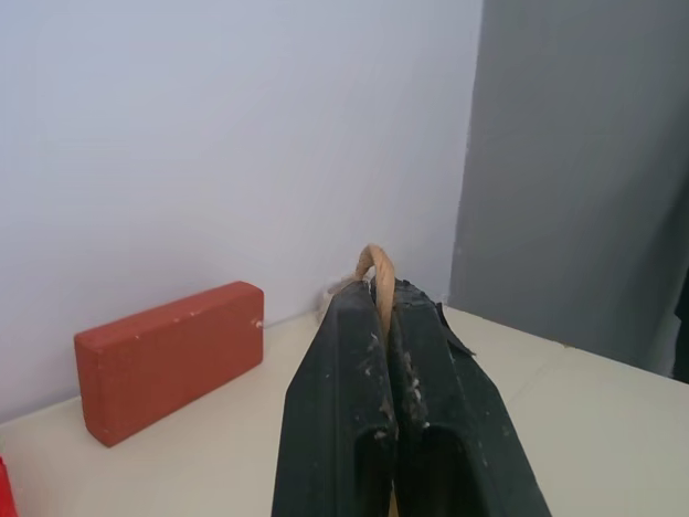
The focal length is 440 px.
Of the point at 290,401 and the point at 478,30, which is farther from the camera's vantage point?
the point at 478,30

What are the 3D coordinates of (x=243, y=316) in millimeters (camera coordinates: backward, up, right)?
(-551, -74, -127)

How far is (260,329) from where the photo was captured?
579 mm

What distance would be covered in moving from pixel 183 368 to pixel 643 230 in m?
0.89

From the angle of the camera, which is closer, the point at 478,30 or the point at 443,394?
the point at 443,394

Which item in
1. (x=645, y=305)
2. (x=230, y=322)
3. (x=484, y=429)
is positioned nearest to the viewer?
(x=484, y=429)

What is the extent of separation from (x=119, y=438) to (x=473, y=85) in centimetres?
93.9

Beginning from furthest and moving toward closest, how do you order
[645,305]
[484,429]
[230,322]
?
[645,305] → [230,322] → [484,429]

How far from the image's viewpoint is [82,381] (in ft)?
1.41

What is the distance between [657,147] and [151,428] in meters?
0.98

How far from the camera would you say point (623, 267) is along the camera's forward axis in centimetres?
90.1

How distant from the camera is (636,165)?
2.800 ft

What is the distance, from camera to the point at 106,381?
418 mm

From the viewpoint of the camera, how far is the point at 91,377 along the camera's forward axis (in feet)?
1.38

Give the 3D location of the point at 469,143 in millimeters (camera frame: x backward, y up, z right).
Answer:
(-1011, 270, 294)

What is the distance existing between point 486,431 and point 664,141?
1.00m

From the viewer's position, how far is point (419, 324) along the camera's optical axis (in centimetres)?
7.3

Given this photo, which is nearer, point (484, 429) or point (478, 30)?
point (484, 429)

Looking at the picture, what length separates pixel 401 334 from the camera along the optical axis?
0.233ft

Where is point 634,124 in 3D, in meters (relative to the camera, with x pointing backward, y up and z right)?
(-0.844, 0.265, 0.571)

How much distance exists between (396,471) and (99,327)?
462 mm

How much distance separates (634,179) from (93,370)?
38.33 inches

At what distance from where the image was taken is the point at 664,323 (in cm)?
87.9
